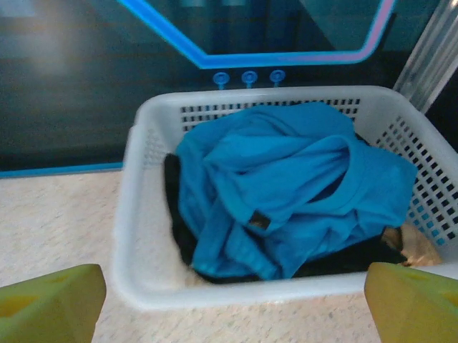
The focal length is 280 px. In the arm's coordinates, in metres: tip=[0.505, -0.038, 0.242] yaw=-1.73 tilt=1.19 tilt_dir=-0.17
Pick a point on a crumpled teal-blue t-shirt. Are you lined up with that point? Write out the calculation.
Crumpled teal-blue t-shirt: at (286, 192)
Going straight down, the gripper lands: below the image
Gap right in the image ~ 0.047 m
Gap up in the image ~ 0.111 m
Image right, in the arm's axes = (cos(yaw), sin(yaw)) = (cos(-1.73), sin(-1.73)) = (-0.159, -0.987)
Image up, in the arm's axes = (-sin(yaw), cos(yaw)) = (0.987, -0.159)
Move = gap right * image right + gap up * image up = 0.047 * (-0.159, -0.987) + 0.111 * (0.987, -0.159) = (0.102, -0.064) m
Target = tip + move = (0.505, -0.038) + (0.102, -0.064) = (0.607, -0.102) m
Length of the move = sqrt(0.102**2 + (-0.064)**2) = 0.120 m
Lined up (within 0.02 m)? 0.120 >= 0.02, so no
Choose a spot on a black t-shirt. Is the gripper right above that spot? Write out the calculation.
Black t-shirt: at (179, 236)
Going straight down, the gripper lands: below the image
Gap right in the image ~ -0.054 m
Gap up in the image ~ 0.116 m
Image right, in the arm's axes = (cos(yaw), sin(yaw)) = (cos(-1.73), sin(-1.73)) = (-0.159, -0.987)
Image up, in the arm's axes = (-sin(yaw), cos(yaw)) = (0.987, -0.159)
Move = gap right * image right + gap up * image up = -0.054 * (-0.159, -0.987) + 0.116 * (0.987, -0.159) = (0.123, 0.035) m
Target = tip + move = (0.505, -0.038) + (0.123, 0.035) = (0.628, -0.003) m
Length of the move = sqrt(0.123**2 + 0.035**2) = 0.128 m
Lined up (within 0.02 m)? 0.128 >= 0.02, so no
